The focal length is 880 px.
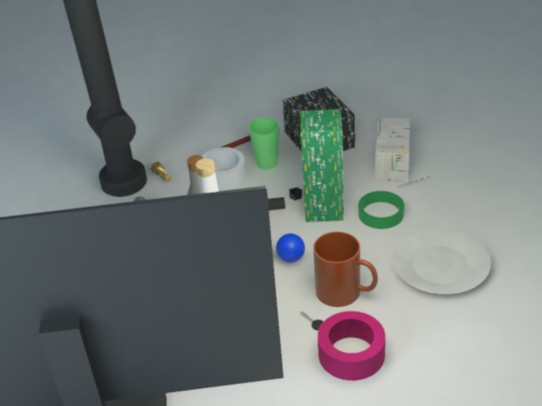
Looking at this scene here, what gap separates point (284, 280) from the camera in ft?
5.409

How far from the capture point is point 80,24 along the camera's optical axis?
1.636m

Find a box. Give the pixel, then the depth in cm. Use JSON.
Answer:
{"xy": [392, 150], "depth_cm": 182.0}

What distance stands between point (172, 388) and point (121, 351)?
11.5 cm

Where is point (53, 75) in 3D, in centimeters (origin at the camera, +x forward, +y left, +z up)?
(230.0, 57.1, 33.5)

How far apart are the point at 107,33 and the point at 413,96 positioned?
2.977 ft

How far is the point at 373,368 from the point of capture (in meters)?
1.451

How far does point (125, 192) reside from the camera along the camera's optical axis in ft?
6.131

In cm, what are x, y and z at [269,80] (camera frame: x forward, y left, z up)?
(220.8, 0.3, 30.9)

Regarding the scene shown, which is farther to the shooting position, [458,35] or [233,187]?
[458,35]

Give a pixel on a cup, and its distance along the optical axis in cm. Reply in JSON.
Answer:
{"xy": [265, 141], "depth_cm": 186.3}

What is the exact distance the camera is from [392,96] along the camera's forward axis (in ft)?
6.940

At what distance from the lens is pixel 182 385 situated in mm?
1340

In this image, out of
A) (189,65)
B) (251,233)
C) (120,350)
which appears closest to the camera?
(251,233)

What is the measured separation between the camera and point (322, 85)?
7.137ft

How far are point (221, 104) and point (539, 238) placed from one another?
83.9 cm

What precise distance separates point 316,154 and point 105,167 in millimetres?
508

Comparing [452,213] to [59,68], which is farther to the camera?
[59,68]

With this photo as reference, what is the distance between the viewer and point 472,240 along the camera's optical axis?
5.500 ft
